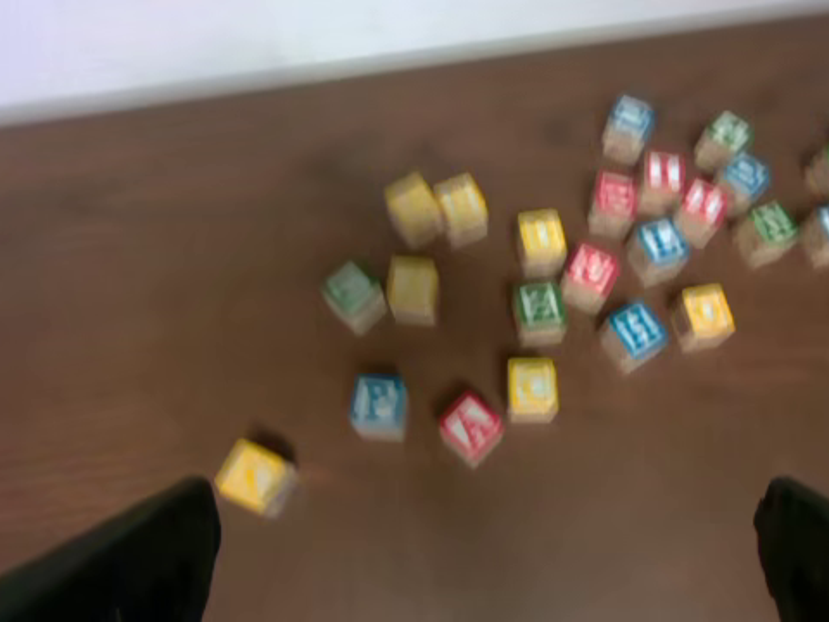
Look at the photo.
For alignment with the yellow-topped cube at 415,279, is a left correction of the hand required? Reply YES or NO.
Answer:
YES
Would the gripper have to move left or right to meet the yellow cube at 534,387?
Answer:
right
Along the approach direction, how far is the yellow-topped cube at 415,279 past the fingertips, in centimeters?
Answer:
29 centimeters
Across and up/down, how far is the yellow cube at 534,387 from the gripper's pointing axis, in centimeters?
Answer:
right 3 centimeters, down 13 centimeters
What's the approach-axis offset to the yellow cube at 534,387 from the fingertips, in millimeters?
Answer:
233 millimeters
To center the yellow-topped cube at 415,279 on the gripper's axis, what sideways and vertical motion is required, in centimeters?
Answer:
left 5 centimeters, down 8 centimeters
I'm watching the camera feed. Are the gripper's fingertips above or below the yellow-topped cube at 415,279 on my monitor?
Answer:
below
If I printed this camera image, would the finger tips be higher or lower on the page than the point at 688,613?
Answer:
higher
